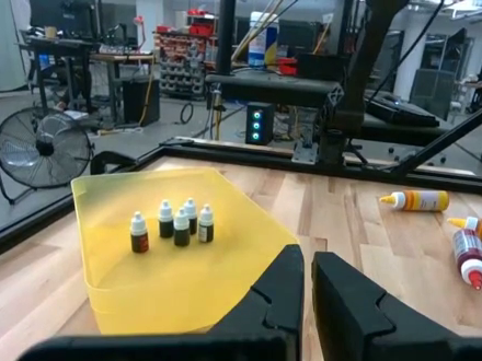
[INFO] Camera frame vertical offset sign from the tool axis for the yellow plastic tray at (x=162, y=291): down
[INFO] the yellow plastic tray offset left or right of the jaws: left by 11.1 cm
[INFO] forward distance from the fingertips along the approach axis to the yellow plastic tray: 16.3 cm
